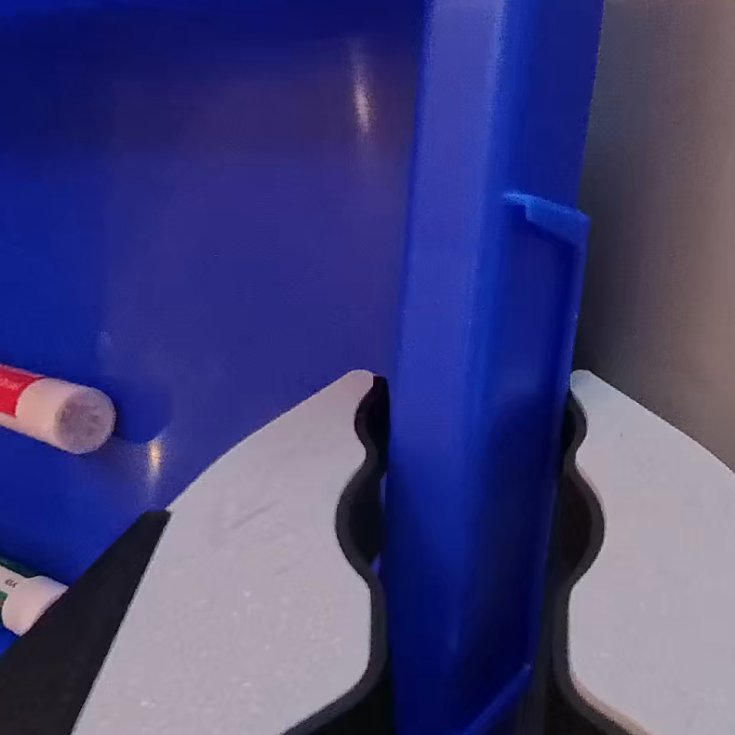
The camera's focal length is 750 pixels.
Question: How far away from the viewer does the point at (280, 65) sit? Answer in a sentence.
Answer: The image puts the point at (280, 65) at a depth of 182 mm.

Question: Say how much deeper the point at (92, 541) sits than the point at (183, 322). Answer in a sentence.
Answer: The extra depth of the point at (92, 541) over the point at (183, 322) is 34 mm.

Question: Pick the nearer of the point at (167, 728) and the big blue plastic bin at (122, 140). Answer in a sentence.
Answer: Depth-wise, of the point at (167, 728) and the big blue plastic bin at (122, 140), the nearer is the point at (167, 728).

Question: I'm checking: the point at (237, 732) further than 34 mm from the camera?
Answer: Yes

